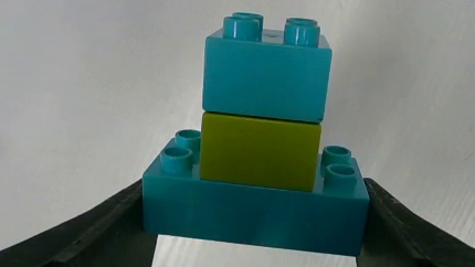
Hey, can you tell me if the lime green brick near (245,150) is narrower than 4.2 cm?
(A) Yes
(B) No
(A)
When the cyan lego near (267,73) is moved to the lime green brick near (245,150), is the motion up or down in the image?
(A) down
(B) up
(A)
